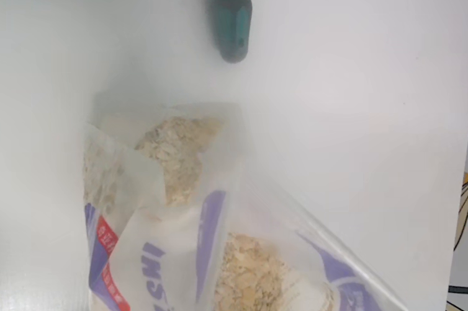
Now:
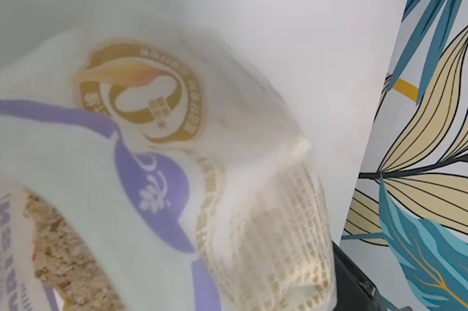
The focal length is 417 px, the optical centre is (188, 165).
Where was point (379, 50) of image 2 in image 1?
[444, 158]
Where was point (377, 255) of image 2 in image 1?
out of view
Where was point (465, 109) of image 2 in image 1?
out of view
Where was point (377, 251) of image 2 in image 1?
out of view
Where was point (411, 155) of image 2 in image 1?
out of view
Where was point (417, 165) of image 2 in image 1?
out of view
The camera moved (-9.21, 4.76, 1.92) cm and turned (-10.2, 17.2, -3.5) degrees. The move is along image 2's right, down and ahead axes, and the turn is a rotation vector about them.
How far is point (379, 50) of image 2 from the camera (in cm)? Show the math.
In image 1: (444, 158)
Lens distortion: small, but non-square pixels can throw off triangulation
Estimated depth ≈ 50.8 cm
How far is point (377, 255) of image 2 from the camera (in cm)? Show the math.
In image 1: out of view, so can't triangulate
Estimated depth ≈ 61.7 cm
